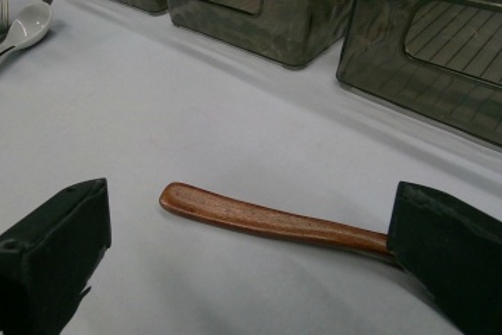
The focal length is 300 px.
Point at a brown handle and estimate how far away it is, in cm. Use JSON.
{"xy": [186, 200], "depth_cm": 14.8}
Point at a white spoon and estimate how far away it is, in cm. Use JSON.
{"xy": [29, 27], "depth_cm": 29.6}
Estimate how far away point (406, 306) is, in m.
0.11
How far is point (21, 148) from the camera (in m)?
0.20
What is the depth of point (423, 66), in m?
0.16
